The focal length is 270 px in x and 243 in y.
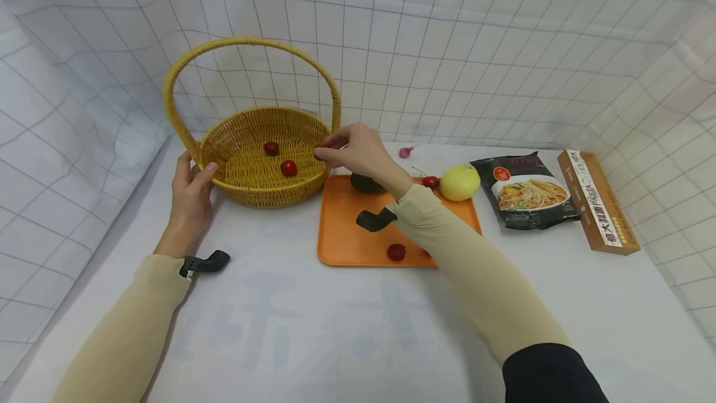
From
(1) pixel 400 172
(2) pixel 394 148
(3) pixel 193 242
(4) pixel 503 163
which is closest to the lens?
(1) pixel 400 172

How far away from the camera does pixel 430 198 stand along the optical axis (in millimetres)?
359

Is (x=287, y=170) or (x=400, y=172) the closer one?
(x=400, y=172)

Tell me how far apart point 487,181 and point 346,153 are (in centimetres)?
34.9

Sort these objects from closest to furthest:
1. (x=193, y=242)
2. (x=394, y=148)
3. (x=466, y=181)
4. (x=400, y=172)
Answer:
1. (x=400, y=172)
2. (x=193, y=242)
3. (x=466, y=181)
4. (x=394, y=148)

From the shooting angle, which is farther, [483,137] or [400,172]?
[483,137]

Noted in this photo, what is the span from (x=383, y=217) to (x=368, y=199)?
0.142 m

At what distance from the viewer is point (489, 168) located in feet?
1.853

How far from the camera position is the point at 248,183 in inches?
21.14

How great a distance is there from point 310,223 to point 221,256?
155 millimetres

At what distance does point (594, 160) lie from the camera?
2.022ft

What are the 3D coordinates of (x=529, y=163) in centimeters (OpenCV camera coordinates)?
(33.7, -8.9, 56.2)

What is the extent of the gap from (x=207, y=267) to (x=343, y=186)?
28.0cm

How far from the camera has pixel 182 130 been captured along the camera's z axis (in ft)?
1.360

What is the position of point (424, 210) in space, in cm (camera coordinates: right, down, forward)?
(7.0, 1.2, 33.7)

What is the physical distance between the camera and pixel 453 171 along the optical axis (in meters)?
0.520

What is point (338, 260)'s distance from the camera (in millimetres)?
460

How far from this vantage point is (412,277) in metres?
0.449

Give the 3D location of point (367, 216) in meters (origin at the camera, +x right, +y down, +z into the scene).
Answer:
(-0.002, 0.023, 0.390)

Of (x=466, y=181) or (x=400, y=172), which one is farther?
(x=466, y=181)

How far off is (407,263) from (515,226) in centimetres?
23.0

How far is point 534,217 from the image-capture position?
516 millimetres

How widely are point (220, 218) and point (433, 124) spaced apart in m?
0.497
